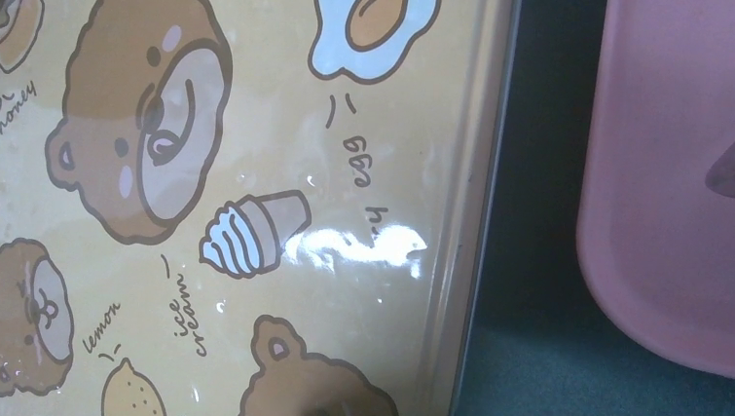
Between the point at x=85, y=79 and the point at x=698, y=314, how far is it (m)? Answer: 0.205 m
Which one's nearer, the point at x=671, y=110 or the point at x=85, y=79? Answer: the point at x=671, y=110
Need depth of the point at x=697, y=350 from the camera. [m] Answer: 0.115 m
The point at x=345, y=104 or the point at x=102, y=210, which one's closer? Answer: the point at x=345, y=104
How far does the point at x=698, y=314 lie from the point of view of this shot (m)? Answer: 0.117 m
